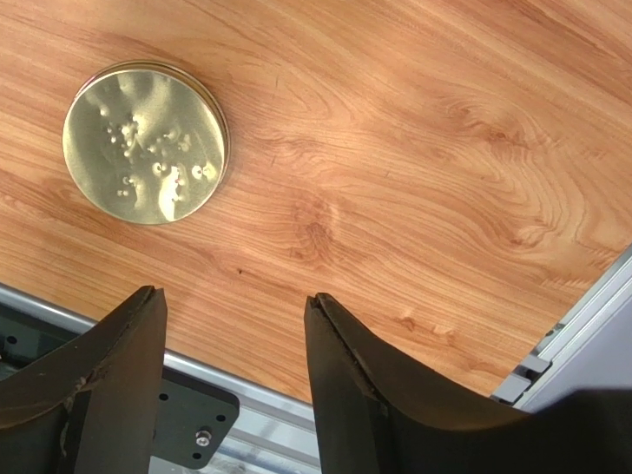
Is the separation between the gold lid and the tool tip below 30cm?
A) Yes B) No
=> A
